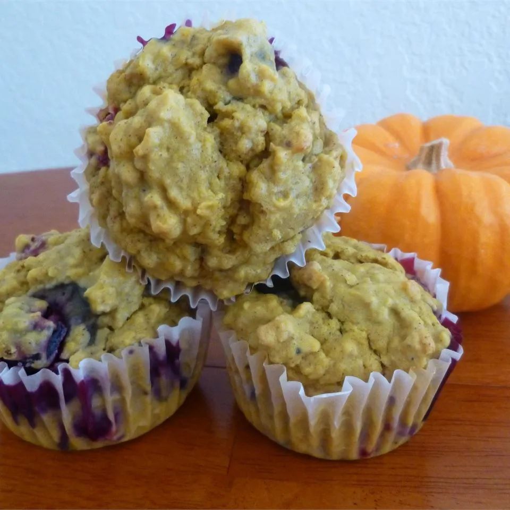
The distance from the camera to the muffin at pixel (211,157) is 0.20 metres.
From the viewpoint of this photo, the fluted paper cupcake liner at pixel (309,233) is 0.22 metres away.
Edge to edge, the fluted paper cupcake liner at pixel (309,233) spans 0.07 metres.
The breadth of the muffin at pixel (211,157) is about 0.06 metres.
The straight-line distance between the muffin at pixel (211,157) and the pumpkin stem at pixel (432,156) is 0.11 metres.
